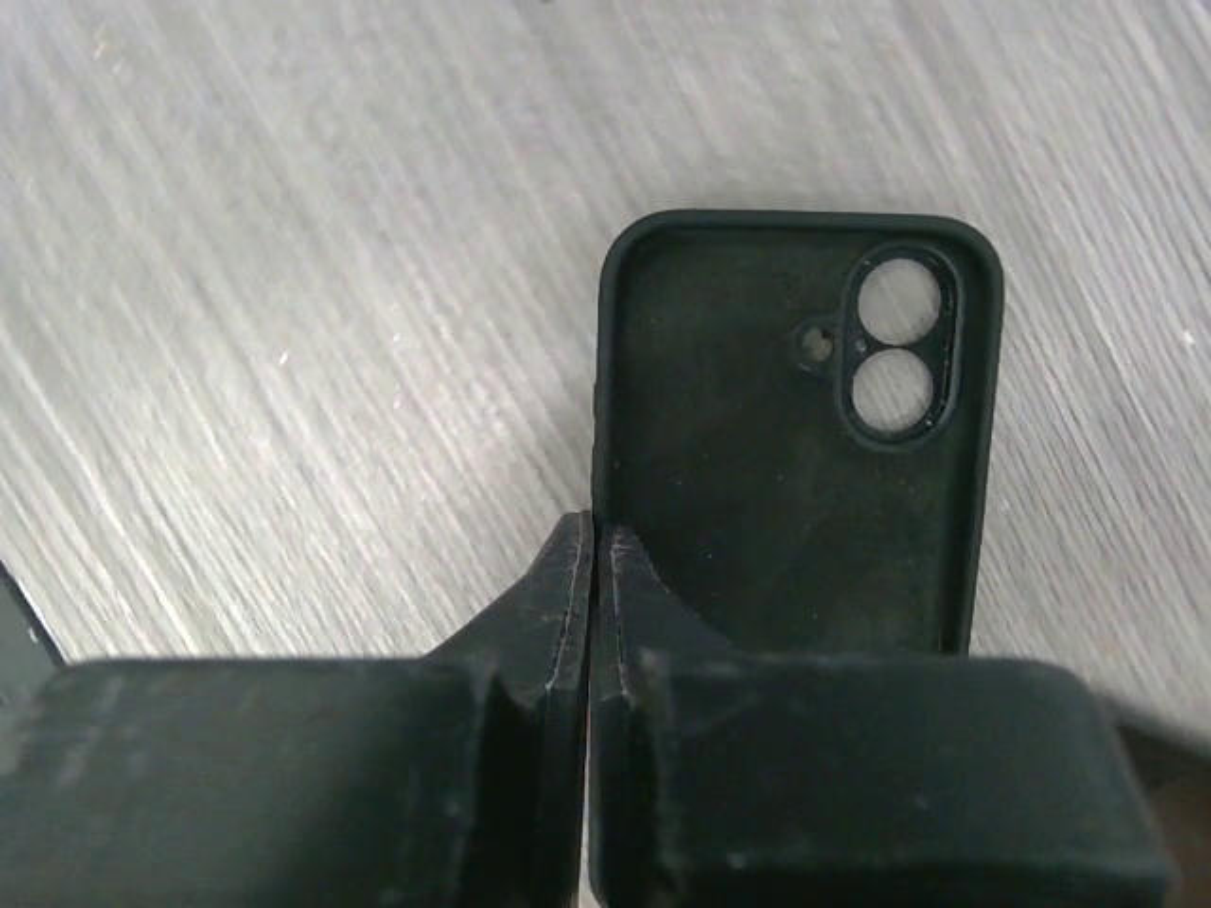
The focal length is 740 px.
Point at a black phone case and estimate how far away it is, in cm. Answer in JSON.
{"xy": [805, 528], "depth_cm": 15.5}
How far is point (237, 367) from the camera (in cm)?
15.9
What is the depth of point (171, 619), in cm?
16.7
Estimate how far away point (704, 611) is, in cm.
15.9
